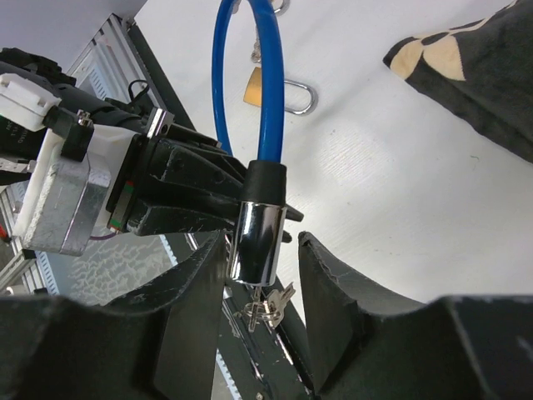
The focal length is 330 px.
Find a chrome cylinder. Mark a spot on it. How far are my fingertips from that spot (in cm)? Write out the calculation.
Where the fingertips would meet: pixel (262, 237), depth ≈ 14.9 cm
Chrome cylinder: pixel (258, 233), depth ≈ 15.2 cm
Ahead = object depth − fingertip depth = 15.2 − 14.9 = 0.3 cm
Right of the fingertips ≈ -0.2 cm
Down from the fingertips ≈ -0.2 cm
Distance = √(ahead² + right² + down²) = √(0.3² + (-0.2)² + (-0.2)²) = 0.4 cm
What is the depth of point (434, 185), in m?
0.402
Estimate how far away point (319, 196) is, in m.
0.469
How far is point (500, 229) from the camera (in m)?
0.369
